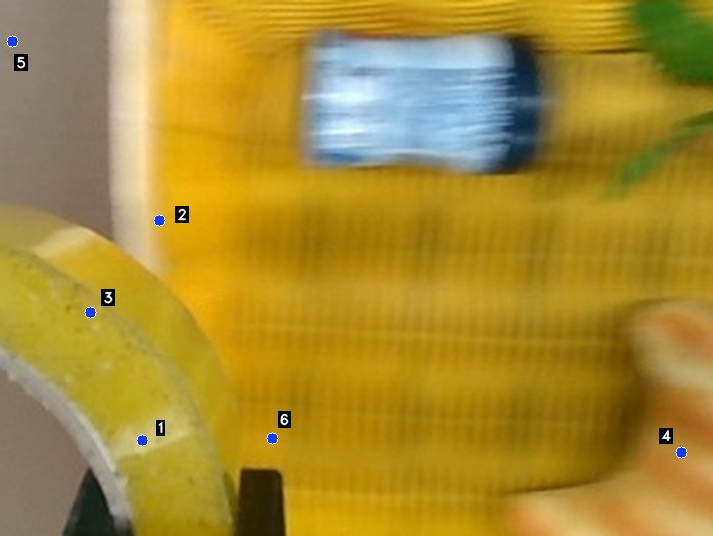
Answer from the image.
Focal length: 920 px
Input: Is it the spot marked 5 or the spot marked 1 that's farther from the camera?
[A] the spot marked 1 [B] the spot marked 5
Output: [B]
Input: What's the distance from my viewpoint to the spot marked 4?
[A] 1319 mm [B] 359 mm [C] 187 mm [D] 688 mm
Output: [B]
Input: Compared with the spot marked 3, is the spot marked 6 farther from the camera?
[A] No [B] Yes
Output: [B]
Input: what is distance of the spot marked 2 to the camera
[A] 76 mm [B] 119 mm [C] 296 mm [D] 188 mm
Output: [C]
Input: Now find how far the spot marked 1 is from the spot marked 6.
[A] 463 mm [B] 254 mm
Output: [B]
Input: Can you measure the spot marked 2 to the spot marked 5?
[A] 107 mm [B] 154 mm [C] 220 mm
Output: [A]
